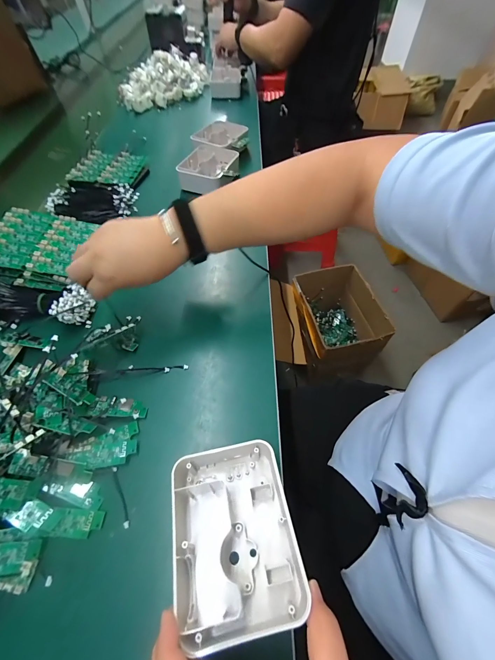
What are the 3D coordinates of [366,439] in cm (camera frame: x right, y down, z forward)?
(17.5, 16.1, 38.8)

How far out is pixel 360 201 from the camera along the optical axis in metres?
0.28

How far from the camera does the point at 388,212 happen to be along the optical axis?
0.825ft

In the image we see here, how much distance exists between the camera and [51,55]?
3.409ft

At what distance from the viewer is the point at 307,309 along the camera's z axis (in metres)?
0.90

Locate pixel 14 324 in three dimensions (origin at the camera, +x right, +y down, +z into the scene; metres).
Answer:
(-0.338, -0.008, 0.382)

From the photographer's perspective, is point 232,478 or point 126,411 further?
point 126,411

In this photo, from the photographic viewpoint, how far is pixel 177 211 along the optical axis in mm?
292

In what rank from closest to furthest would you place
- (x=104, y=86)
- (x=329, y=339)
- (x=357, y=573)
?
(x=357, y=573)
(x=329, y=339)
(x=104, y=86)

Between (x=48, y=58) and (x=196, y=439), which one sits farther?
(x=48, y=58)

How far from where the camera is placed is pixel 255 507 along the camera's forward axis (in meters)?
0.26

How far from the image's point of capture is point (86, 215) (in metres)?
0.50

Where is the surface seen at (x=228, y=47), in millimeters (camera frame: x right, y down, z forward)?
(-68, -988, 923)

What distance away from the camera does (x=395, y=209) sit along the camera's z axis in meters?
0.24

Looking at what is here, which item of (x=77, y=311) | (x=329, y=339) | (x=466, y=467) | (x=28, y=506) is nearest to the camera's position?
(x=466, y=467)

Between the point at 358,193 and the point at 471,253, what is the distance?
0.12 meters

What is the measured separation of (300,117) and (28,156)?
3.797ft

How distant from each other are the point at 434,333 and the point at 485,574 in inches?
50.76

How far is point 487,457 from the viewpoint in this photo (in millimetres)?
191

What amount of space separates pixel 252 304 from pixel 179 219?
7.56 inches

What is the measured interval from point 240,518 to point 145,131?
102.6 centimetres

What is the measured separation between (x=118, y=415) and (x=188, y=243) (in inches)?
8.46

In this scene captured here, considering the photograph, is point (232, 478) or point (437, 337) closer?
point (232, 478)
